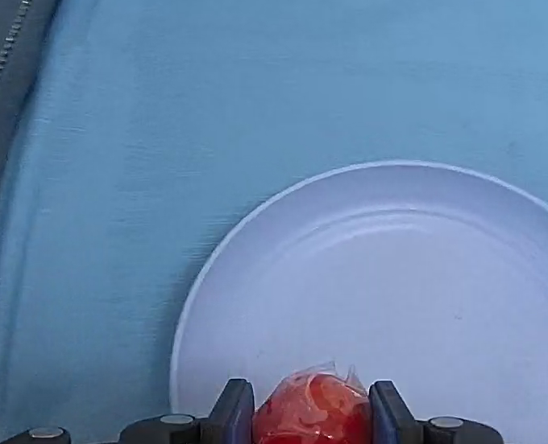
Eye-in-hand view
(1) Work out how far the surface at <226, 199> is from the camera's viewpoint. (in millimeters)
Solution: About 288 millimeters.
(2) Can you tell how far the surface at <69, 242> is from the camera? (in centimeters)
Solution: About 26.6 centimeters.
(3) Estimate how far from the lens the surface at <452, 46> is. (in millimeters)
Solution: About 355 millimeters.
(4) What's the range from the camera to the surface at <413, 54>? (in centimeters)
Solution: About 35.0 centimeters.
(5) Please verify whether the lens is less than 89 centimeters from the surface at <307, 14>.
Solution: Yes.
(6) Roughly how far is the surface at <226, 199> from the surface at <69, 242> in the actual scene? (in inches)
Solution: About 3.0 inches.
